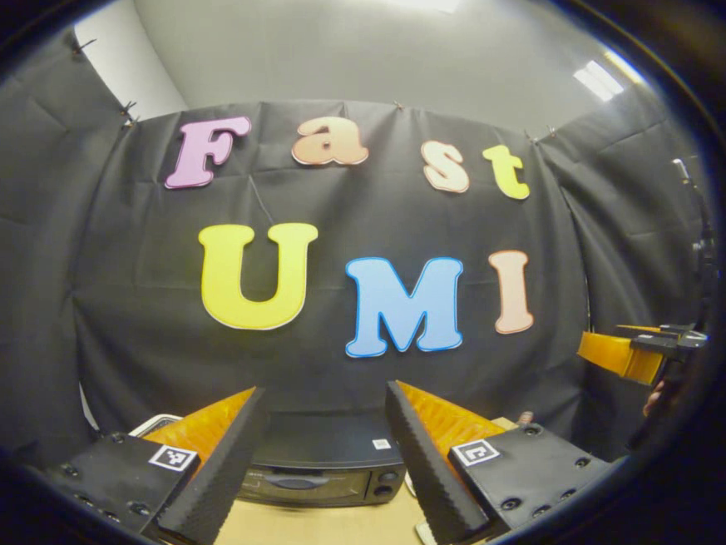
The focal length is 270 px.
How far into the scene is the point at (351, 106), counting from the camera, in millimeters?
That's 876 millimeters.
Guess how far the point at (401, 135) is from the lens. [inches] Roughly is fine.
The camera is 35 inches from the point at (401, 135).
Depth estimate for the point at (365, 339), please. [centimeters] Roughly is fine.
The depth is 73 centimeters.
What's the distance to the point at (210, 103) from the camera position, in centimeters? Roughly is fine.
The camera is 185 centimeters from the point at (210, 103).
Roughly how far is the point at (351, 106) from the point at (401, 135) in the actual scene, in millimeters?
~247 millimeters
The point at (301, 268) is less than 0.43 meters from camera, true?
nope
